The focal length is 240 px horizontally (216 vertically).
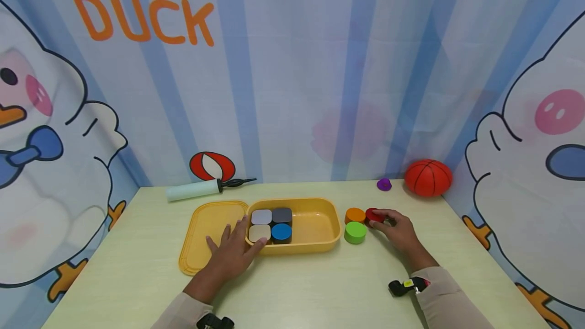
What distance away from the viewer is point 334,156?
0.762 m

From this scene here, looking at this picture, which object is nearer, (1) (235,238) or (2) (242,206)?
(1) (235,238)

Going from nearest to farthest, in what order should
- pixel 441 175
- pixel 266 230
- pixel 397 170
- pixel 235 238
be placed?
pixel 235 238, pixel 266 230, pixel 441 175, pixel 397 170

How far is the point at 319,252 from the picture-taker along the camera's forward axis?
59.8cm

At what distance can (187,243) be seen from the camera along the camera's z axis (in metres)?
0.608

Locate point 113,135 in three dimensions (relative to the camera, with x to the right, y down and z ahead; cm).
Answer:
(-49.6, -8.8, 65.1)

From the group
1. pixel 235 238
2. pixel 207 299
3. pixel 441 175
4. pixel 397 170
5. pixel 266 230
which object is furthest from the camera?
pixel 397 170

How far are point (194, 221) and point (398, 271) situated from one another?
550 mm

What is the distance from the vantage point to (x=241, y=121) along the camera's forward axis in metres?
0.650

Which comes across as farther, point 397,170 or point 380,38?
point 397,170

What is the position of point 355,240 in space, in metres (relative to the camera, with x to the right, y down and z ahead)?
(0.162, 0.216, 0.613)

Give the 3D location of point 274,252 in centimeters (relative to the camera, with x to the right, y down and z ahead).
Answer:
(-4.5, 23.8, 58.2)

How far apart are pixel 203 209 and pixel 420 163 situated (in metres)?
0.672

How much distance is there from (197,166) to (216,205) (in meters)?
0.153

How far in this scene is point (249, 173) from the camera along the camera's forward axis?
30.72 inches

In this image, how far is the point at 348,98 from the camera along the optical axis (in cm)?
63.7

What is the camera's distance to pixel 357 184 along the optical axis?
2.706ft

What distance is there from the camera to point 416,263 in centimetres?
52.5

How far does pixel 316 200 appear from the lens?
67.5cm

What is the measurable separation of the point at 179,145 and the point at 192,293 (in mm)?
437

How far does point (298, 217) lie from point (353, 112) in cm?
36.2

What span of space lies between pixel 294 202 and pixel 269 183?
0.182 metres
